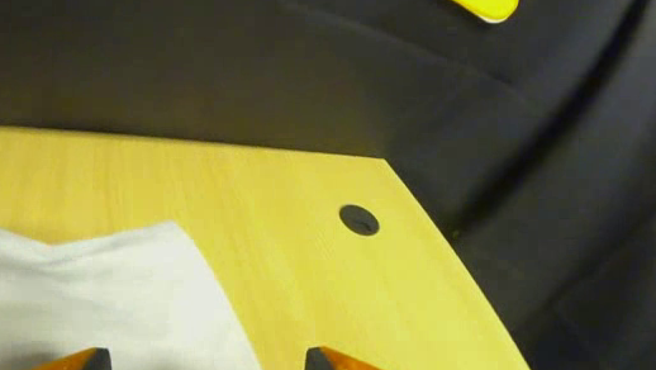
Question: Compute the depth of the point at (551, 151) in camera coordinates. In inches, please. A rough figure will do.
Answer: 26 in.

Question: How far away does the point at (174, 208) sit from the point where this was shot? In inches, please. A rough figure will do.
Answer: 15 in.

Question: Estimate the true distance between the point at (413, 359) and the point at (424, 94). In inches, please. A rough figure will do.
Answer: 14 in.

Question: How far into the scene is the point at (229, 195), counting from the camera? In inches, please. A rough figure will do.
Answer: 17 in.

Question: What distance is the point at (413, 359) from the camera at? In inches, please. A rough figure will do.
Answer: 15 in.

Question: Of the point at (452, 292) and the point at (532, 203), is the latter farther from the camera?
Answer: Yes.

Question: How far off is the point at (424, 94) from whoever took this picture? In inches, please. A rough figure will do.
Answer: 19 in.

